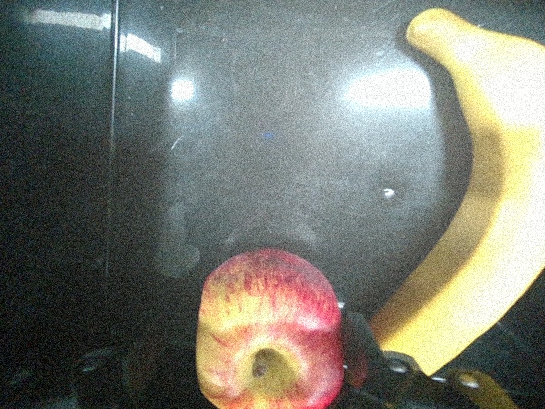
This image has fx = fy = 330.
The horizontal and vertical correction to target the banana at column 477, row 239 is 0.103 metres right and 0.049 metres up.
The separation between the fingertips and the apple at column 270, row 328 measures 0.046 metres.
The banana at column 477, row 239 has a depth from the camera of 0.149 metres.
